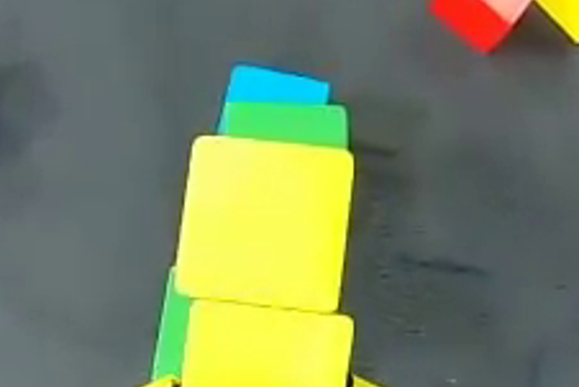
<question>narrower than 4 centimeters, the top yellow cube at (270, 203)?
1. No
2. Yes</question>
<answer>2.</answer>
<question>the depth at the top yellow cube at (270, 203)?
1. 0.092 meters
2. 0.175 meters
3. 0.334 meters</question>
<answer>1.</answer>
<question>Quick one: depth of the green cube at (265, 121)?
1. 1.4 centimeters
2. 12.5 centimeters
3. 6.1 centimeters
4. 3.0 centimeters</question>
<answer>2.</answer>
